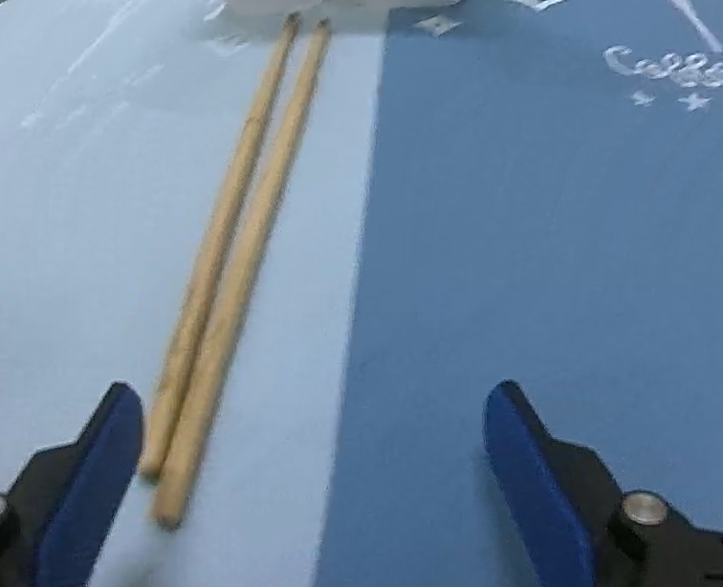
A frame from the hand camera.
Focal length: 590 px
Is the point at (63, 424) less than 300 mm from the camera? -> Yep
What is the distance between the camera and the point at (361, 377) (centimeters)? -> Approximately 15 cm
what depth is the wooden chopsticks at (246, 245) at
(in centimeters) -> Approximately 18 cm
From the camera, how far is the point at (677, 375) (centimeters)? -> Approximately 14 cm
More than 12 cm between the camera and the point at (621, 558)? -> Nope
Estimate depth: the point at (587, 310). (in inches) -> Approximately 6 in
